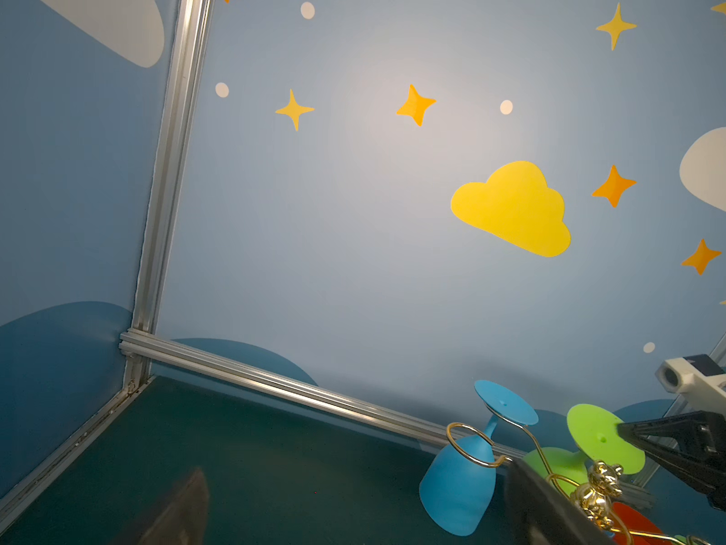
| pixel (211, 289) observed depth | 57.4 centimetres. |
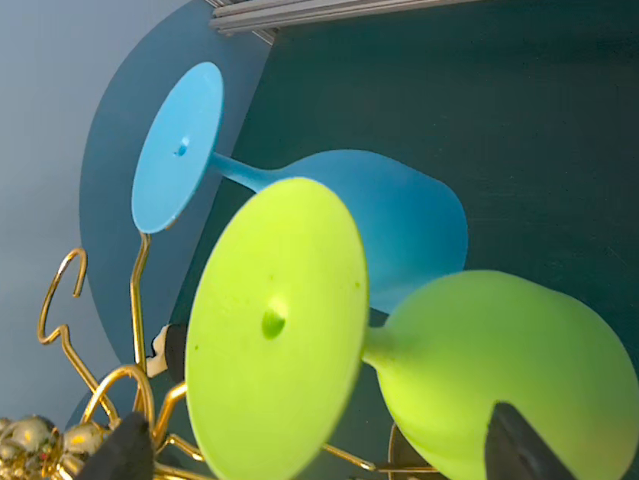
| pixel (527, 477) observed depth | 8.4 centimetres. |
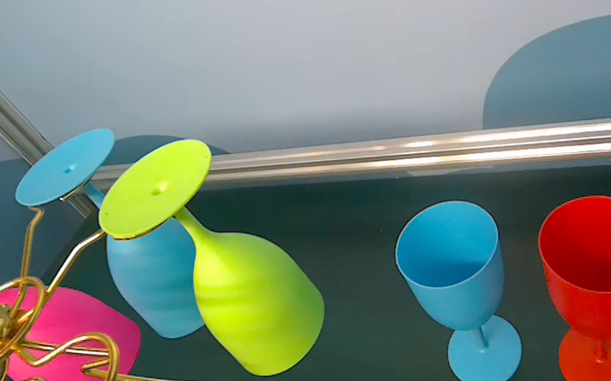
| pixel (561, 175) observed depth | 57.2 centimetres. |
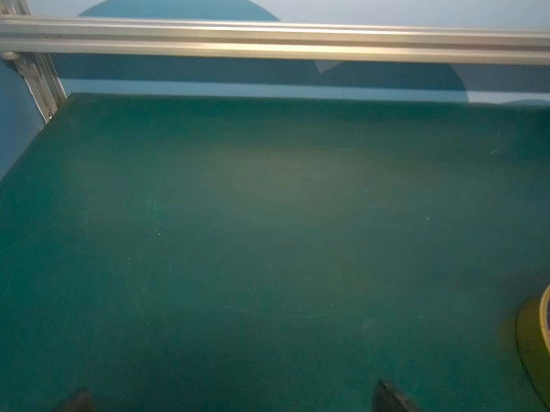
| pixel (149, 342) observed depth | 16.5 centimetres. |
